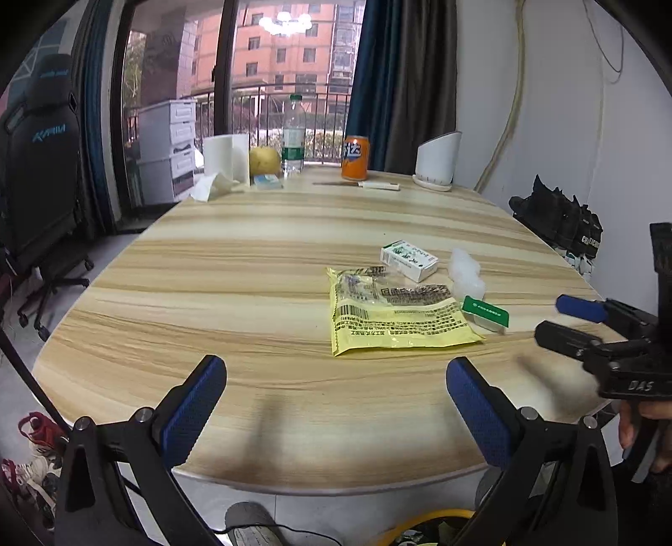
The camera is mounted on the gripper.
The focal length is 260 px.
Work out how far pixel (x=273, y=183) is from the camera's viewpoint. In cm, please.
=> 49.3 cm from the camera.
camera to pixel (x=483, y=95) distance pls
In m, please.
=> About 1.018 m.
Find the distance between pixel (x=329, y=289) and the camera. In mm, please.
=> I'd estimate 240 mm.
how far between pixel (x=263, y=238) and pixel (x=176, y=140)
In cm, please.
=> About 203.8 cm, straight-line.
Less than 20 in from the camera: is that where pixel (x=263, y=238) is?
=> yes
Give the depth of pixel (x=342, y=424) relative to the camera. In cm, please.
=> Its depth is about 13.4 cm.
